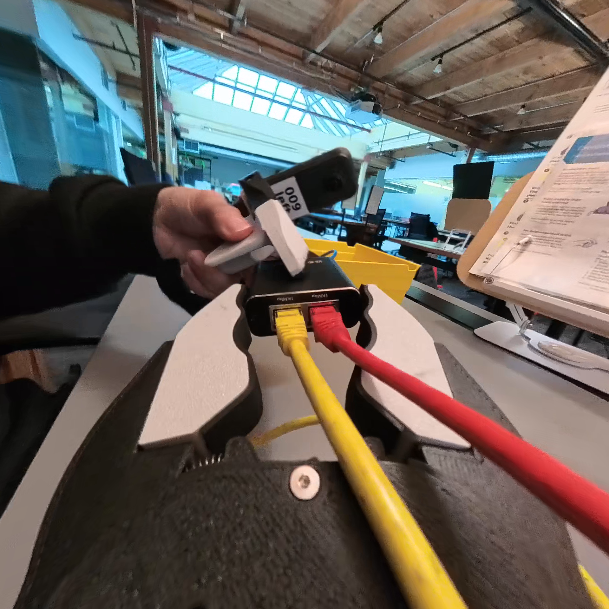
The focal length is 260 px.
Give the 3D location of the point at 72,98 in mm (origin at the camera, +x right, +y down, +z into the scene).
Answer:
(-3986, -3539, 4389)

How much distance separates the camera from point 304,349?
9.6 centimetres

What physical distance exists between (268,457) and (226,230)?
0.165 m

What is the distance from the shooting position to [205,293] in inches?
8.80

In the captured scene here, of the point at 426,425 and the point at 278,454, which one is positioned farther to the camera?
the point at 278,454

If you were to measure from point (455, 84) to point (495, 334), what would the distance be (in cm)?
616.2

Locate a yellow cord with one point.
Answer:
(346, 425)

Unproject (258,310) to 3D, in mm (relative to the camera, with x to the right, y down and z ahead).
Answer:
(-21, 3, 116)

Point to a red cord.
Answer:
(461, 425)

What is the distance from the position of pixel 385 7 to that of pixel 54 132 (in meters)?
5.156

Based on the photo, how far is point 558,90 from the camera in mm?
4236

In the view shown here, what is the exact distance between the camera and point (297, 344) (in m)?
0.098

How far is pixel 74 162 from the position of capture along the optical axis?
4422mm

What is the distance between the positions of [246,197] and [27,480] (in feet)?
0.720

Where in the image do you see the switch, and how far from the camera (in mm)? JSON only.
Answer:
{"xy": [301, 298], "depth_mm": 116}

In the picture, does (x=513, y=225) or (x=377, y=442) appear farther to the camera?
(x=513, y=225)

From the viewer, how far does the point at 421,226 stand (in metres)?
4.455

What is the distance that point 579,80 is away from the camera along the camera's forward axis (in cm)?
400.1

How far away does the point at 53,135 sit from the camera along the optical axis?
12.982ft

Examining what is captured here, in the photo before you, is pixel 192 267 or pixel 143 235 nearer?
pixel 192 267
